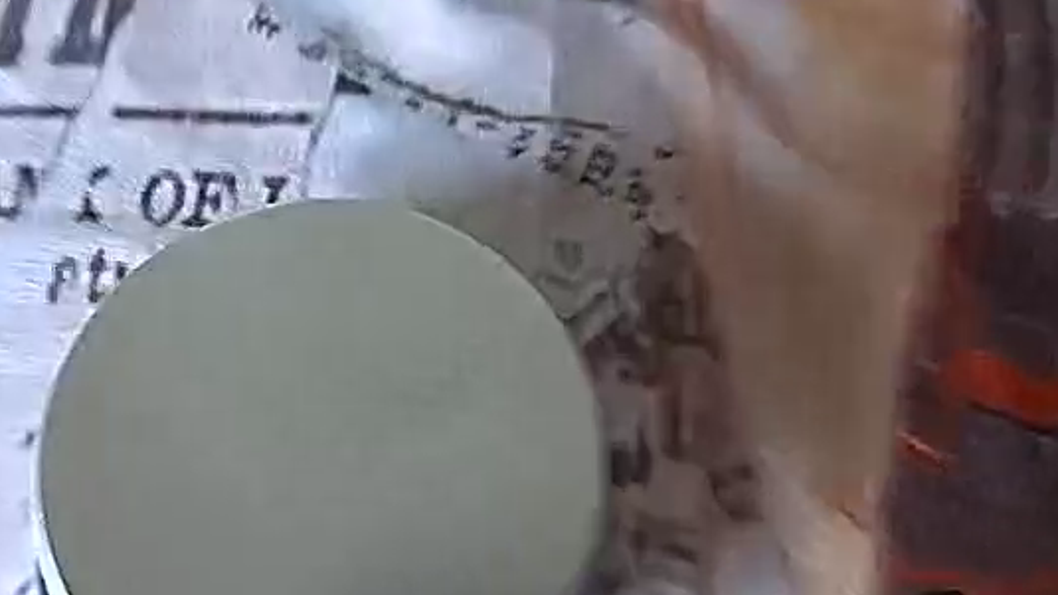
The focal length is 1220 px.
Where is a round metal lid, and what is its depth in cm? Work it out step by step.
Location: (317, 453)
Edges: (38, 481), (604, 481)
Size in the image = 604 - 38 = 566 px
True size: about 6.5 cm
Distance = focal length * true size / size in the image = 1220 * 6.5 / 566 = 14.0 cm
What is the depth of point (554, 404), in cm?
13.9
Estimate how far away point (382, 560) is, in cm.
13.2
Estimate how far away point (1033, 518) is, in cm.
14.1
